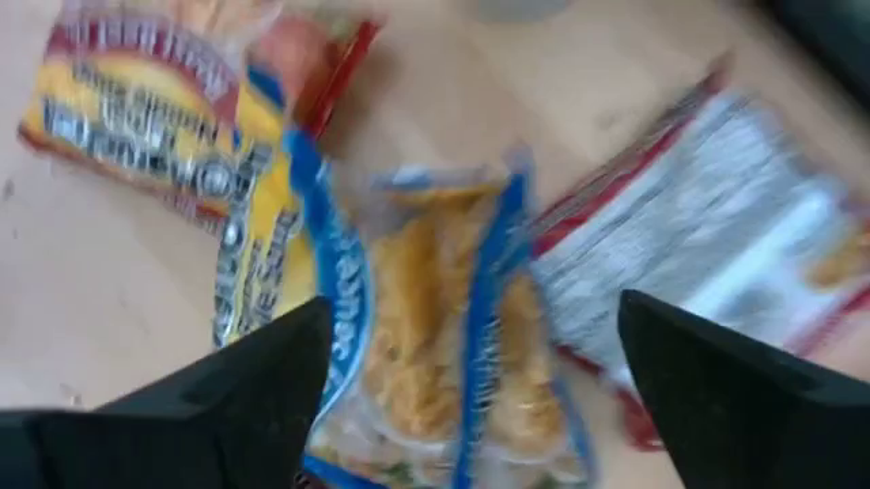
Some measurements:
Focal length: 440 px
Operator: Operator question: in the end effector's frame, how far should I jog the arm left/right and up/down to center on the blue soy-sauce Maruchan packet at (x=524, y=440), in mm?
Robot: right 23 mm / down 69 mm
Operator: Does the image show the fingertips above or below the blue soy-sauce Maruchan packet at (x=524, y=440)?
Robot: above
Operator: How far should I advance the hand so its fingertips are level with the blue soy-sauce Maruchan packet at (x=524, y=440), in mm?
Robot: 30 mm
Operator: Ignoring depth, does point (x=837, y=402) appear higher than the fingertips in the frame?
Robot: no
